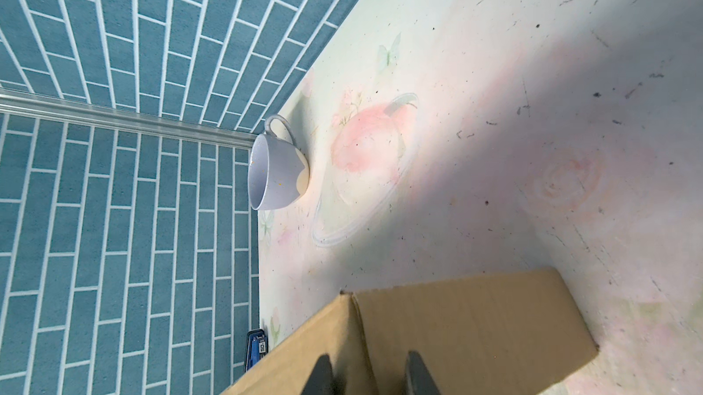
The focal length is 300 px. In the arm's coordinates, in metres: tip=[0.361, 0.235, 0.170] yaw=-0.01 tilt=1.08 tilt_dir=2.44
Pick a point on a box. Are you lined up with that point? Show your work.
Box: at (497, 334)
Spot straight below the gripper: (514, 323)
Offset right in the image ≈ 0.005 m (as if seen from straight overhead; perspective puts the point's pixel left of the landing spot)
Offset up in the image ≈ 0.000 m
Image right, in the arm's axes = (cos(yaw), sin(yaw)) = (cos(-0.01), sin(-0.01)) = (1.000, -0.010)
Image up, in the arm's axes = (-sin(yaw), cos(yaw)) = (0.010, 1.000)
Move = offset right × image right + offset up × image up = 0.005 × (1.000, -0.010) + 0.000 × (0.010, 1.000) = (0.005, 0.000) m
New position = tip + move = (0.361, 0.235) + (0.005, 0.000) = (0.366, 0.235) m
Distance to move = √(0.005² + 0.000²) = 0.005 m
Lined up (within 0.02 m)? 0.005 < 0.02, so yes
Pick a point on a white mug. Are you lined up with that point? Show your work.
White mug: at (277, 174)
Spot straight below the gripper: (514, 323)
Offset right in the image ≈ -0.369 m
Offset up in the image ≈ 0.128 m
Image right, in the arm's axes = (cos(yaw), sin(yaw)) = (cos(-0.01), sin(-0.01)) = (1.000, -0.010)
Image up, in the arm's axes = (-sin(yaw), cos(yaw)) = (0.010, 1.000)
Move = offset right × image right + offset up × image up = -0.369 × (1.000, -0.010) + 0.128 × (0.010, 1.000) = (-0.368, 0.132) m
New position = tip + move = (0.361, 0.235) + (-0.368, 0.132) = (-0.007, 0.367) m
Distance to move = √((-0.368)² + 0.132²) = 0.391 m
Lined up (within 0.02 m)? 0.391 ≥ 0.02, so no
